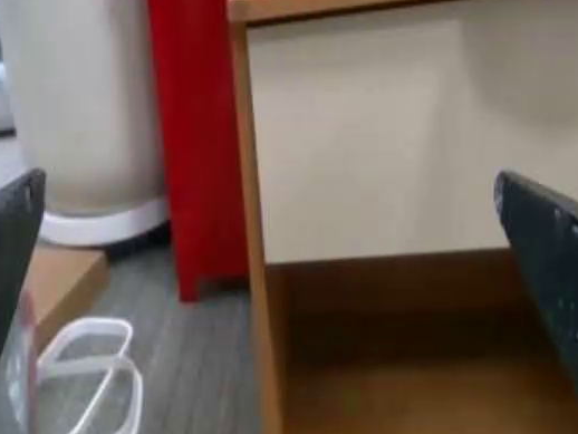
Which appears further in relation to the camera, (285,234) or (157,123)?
(157,123)

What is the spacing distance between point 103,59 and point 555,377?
2.622 ft

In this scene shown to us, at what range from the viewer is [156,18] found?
85.9 centimetres

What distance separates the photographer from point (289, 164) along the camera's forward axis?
0.422m

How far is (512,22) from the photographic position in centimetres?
38.8

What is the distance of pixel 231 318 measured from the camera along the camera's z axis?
0.952 metres

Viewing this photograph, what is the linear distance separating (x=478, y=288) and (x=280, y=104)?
49.1cm

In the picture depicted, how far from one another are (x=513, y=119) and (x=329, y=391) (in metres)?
0.360

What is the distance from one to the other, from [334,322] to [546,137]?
423 millimetres

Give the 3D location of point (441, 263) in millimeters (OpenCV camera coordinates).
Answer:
(207, 47, 791)

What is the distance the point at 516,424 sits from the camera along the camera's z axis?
62.7 cm

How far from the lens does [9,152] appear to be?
189.9 centimetres

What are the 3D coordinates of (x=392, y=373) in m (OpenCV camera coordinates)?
(0.124, 0.143, 0.703)

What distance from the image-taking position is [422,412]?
0.646 metres

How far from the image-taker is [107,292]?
104.6 cm

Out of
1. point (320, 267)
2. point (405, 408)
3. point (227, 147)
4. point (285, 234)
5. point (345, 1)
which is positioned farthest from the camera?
point (227, 147)

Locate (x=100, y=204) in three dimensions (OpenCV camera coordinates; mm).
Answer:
(-382, -19, 1072)

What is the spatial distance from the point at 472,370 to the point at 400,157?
1.159ft

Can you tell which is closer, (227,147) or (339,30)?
(339,30)

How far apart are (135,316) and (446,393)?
0.552 metres

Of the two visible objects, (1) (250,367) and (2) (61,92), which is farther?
(2) (61,92)

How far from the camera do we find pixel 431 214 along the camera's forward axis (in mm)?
434

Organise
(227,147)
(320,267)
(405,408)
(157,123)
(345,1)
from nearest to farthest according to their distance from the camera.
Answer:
1. (345,1)
2. (405,408)
3. (320,267)
4. (227,147)
5. (157,123)
